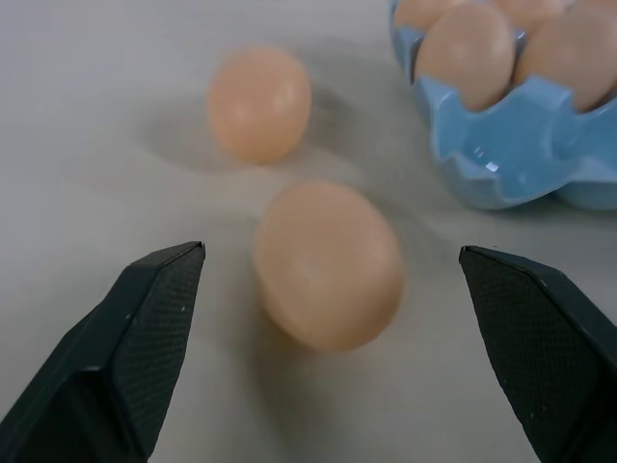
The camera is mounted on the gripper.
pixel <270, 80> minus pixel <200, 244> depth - 0.040 meters
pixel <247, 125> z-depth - 0.140 meters
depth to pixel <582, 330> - 0.062 meters
